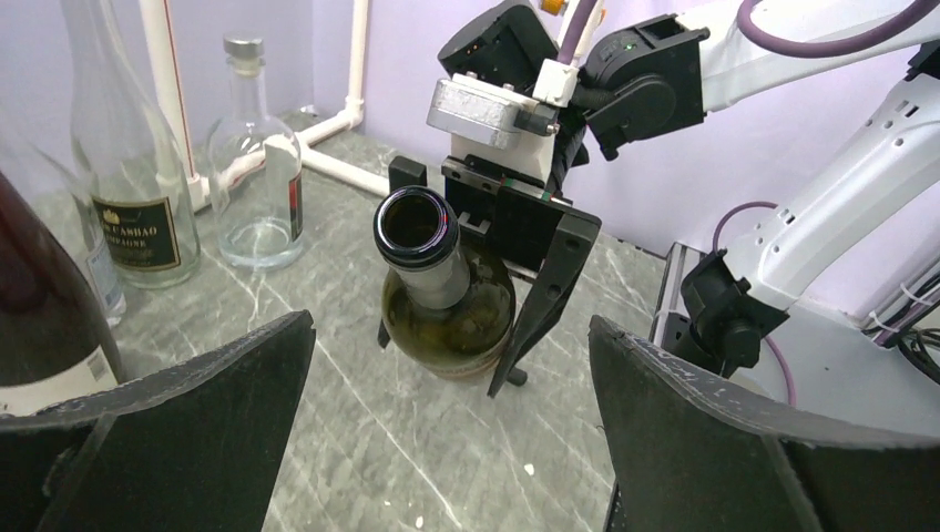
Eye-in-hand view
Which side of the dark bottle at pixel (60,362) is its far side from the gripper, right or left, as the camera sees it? left
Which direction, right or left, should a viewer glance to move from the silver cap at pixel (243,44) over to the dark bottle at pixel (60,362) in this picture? left
